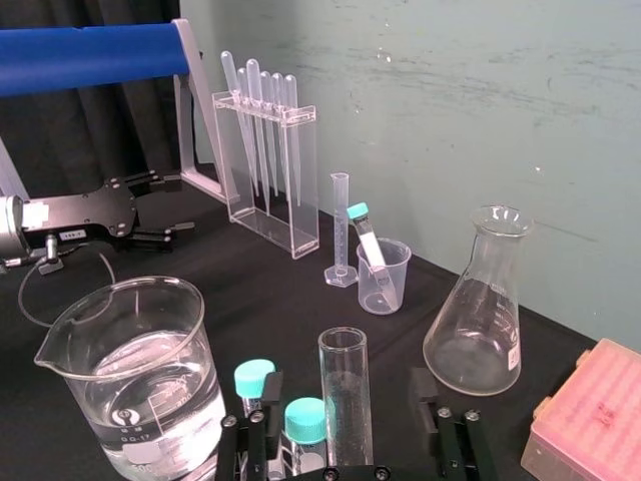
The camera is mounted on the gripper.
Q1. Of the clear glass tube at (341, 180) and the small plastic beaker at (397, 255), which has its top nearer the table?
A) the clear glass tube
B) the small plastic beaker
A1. B

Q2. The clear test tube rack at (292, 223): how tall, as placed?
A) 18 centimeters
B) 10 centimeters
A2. A

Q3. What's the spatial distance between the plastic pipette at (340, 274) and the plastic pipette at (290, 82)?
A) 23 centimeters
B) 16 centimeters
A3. A

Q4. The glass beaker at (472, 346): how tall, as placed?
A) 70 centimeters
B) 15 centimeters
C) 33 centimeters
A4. B

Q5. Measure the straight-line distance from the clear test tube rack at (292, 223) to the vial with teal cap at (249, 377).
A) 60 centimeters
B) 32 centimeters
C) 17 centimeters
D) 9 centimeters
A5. B

